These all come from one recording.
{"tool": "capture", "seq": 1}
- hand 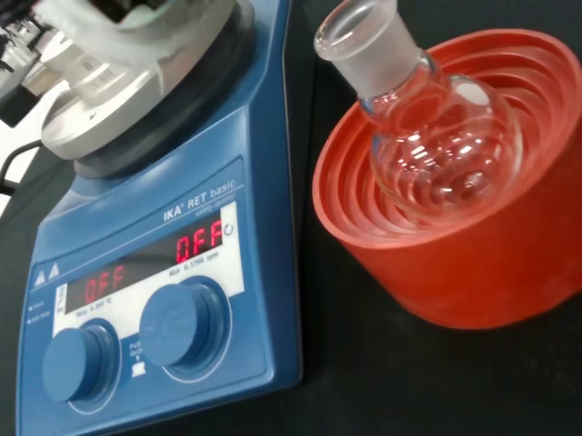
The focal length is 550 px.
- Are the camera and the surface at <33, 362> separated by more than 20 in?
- No
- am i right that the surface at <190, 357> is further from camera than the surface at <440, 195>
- Yes
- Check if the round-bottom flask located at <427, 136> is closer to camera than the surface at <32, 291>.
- Yes
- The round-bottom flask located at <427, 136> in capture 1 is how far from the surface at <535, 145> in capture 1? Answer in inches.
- 1.2 in
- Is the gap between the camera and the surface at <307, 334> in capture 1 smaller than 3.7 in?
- No
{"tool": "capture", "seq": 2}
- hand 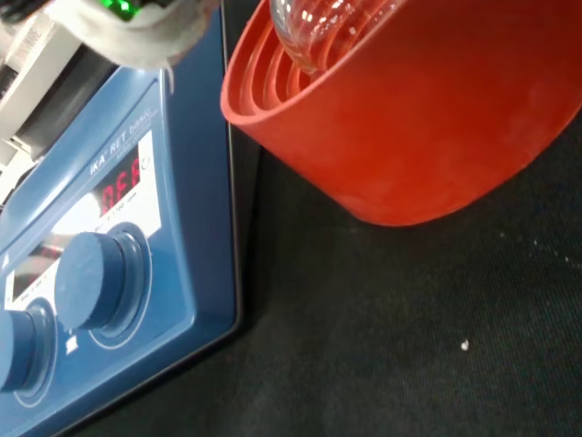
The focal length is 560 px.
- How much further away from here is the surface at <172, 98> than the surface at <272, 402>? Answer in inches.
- 1.8 in
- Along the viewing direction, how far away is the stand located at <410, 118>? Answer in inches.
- 4.7 in
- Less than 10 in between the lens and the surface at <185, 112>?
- Yes
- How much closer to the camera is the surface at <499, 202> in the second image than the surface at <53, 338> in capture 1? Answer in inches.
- 4.7 in
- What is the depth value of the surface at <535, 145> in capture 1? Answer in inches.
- 6.6 in
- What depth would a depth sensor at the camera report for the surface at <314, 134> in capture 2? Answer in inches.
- 5.0 in
